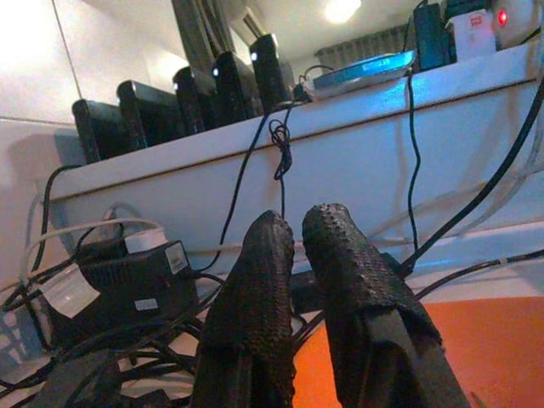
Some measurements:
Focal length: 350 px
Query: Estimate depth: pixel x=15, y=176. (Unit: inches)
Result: 19.0
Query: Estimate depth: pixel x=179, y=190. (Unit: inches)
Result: 18.6
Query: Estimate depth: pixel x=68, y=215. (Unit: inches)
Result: 20.7
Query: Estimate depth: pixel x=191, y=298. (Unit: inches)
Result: 17.3
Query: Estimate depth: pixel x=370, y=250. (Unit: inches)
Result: 3.0
